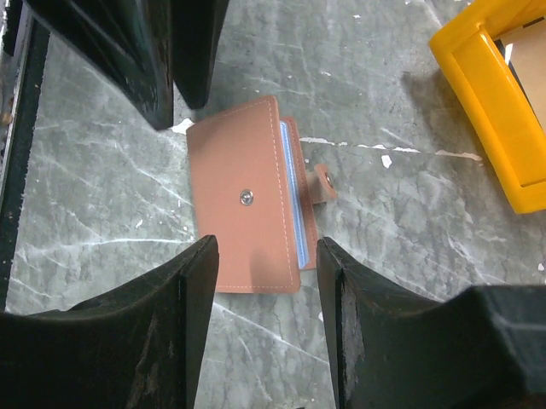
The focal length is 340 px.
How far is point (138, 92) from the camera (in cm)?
15.8
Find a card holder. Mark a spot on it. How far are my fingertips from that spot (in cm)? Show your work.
Where the fingertips would meet: at (272, 240), depth ≈ 14.9 cm
Card holder: at (257, 195), depth ≈ 18.3 cm
Ahead = object depth - fingertip depth = 18.3 - 14.9 = 3.4 cm
Right of the fingertips ≈ -0.9 cm
Down from the fingertips ≈ -2.0 cm
Straight-line distance = √(ahead² + right² + down²) = √(3.4² + (-0.9)² + (-2.0)²) = 4.0 cm
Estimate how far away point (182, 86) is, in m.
0.173
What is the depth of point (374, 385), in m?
0.066
